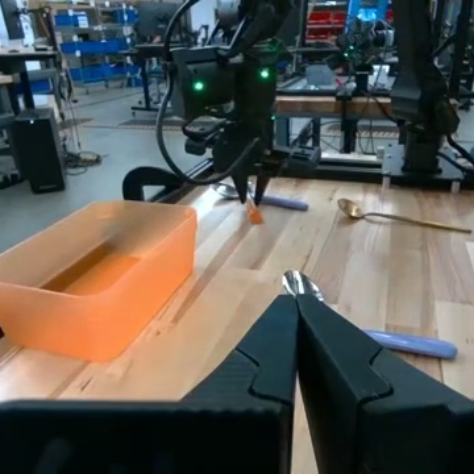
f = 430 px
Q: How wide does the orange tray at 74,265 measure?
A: 19.3 centimeters
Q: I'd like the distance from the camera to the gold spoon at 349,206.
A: 60.0 centimeters
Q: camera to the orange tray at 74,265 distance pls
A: 45.2 centimeters
